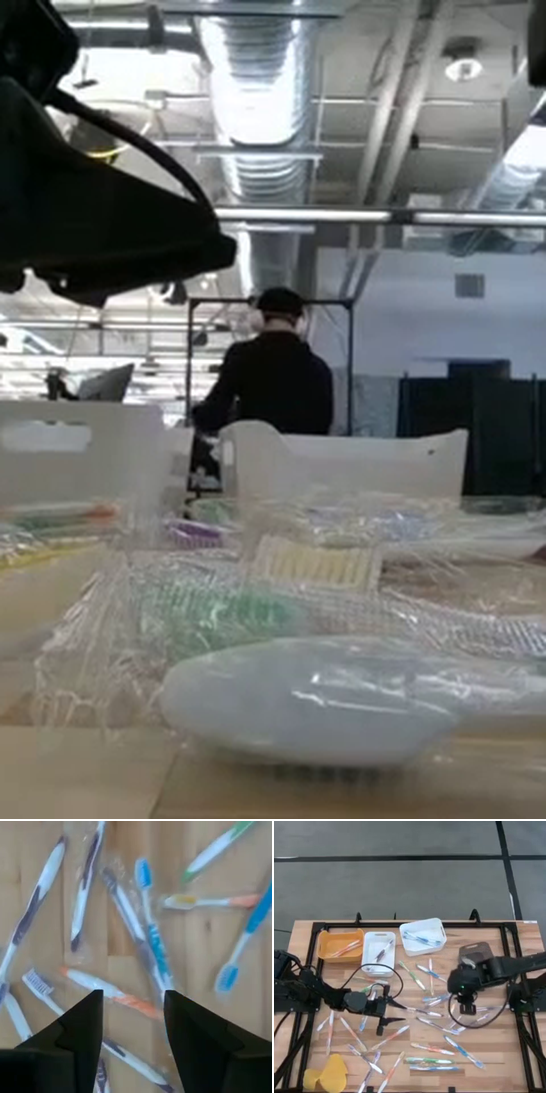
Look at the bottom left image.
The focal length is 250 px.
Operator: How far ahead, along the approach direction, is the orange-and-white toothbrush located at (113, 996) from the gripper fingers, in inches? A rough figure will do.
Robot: 5
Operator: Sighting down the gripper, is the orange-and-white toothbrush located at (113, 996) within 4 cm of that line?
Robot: Nope
